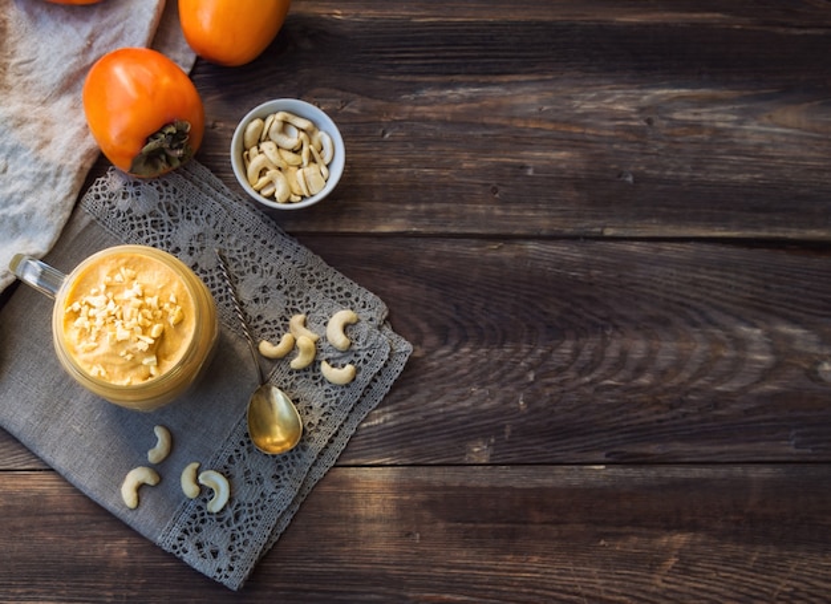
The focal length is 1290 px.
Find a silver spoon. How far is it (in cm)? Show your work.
Pixel: (267, 398)
Edges: (217, 250), (283, 452)
Apparent size = √((283 − 217)² + (452 − 250)²) = 213 px
Actual size ≈ 12.9 cm
Depth = focal length × actual size ÷ apparent size = 1290 × 12.9 ÷ 213 = 78.1 cm
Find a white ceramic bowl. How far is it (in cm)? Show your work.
Pixel: (303, 113)
Edges: (231, 146), (345, 153)
Apparent size = √((345 − 231)² + (153 − 146)²) = 114 px
Actual size ≈ 7.0 cm
Depth = focal length × actual size ÷ apparent size = 1290 × 7.0 ÷ 114 = 79.2 cm
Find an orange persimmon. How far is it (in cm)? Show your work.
Pixel: (142, 110)
Edges: (105, 55), (178, 165)
Apparent size = √((178 − 105)² + (165 − 55)²) = 132 px
Actual size ≈ 7.8 cm
Depth = focal length × actual size ÷ apparent size = 1290 × 7.8 ÷ 132 = 76.2 cm
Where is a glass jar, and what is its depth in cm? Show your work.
Pixel: (129, 323)
Edges: (12, 262), (206, 365)
Apparent size = √((206 − 12)² + (365 − 262)²) = 220 px
Actual size ≈ 12.4 cm
Depth = focal length × actual size ÷ apparent size = 1290 × 12.4 ÷ 220 = 72.7 cm
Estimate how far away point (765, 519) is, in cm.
81.1
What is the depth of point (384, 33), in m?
0.83
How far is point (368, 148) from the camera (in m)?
0.82
